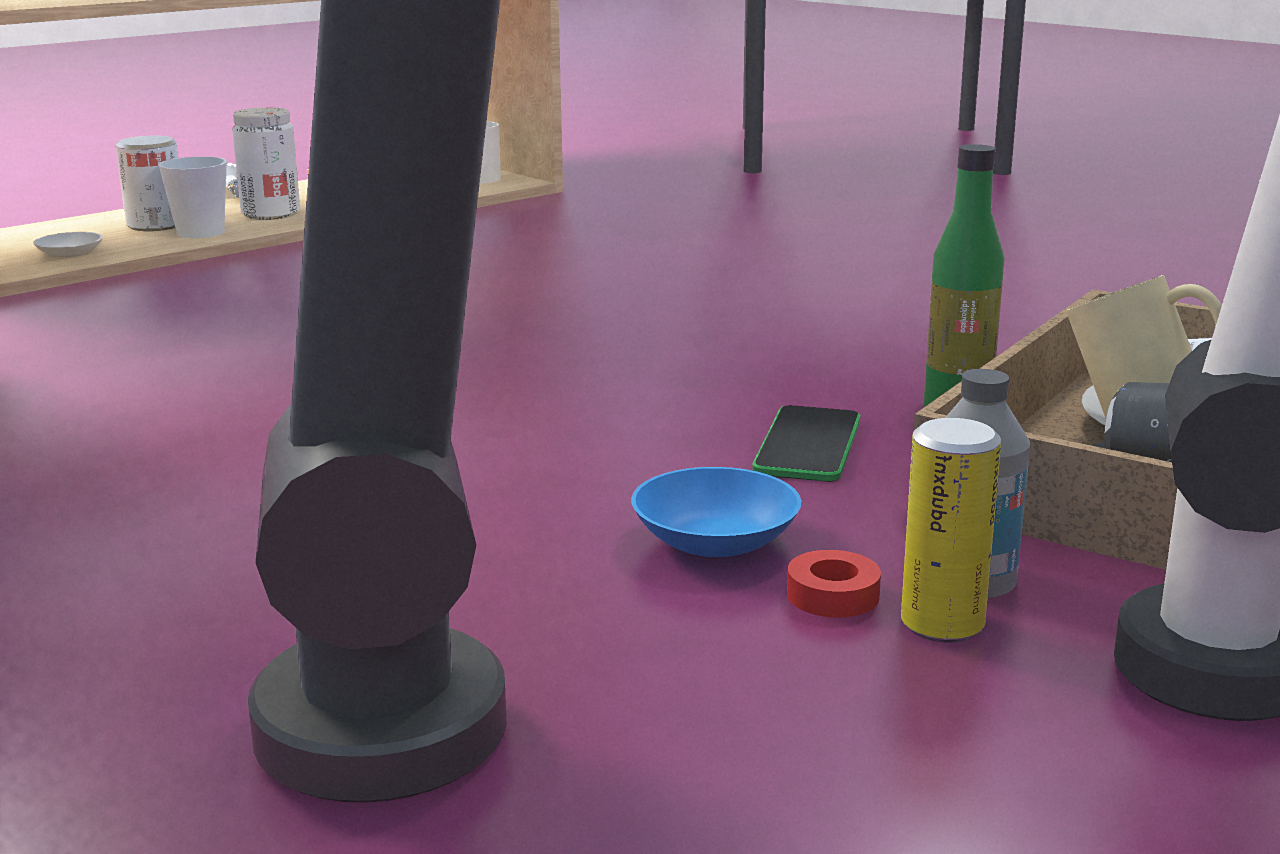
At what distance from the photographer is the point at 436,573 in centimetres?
75.4

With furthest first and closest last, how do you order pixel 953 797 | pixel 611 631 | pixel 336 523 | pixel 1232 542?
pixel 611 631 > pixel 1232 542 > pixel 953 797 > pixel 336 523

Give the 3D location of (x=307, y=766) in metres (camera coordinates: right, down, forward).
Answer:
(-0.173, 0.177, 0.778)

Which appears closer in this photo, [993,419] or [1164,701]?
[1164,701]

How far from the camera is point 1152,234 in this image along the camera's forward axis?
191.9 centimetres

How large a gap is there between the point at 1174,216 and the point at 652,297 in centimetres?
80.0

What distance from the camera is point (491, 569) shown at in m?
1.037

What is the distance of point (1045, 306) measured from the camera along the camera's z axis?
5.322ft

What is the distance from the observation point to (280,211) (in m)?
1.954

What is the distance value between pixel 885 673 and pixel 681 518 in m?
0.244

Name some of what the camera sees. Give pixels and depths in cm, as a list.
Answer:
- bowl (716, 509): 111.2 cm

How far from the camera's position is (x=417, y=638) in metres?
0.792

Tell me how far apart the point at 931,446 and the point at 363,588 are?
0.353m

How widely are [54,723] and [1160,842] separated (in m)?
0.608

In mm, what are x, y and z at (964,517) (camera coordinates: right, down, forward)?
(196, 55, 903)

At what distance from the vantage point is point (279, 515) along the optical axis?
0.726 meters

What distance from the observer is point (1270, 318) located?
791mm

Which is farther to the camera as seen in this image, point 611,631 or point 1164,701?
point 611,631
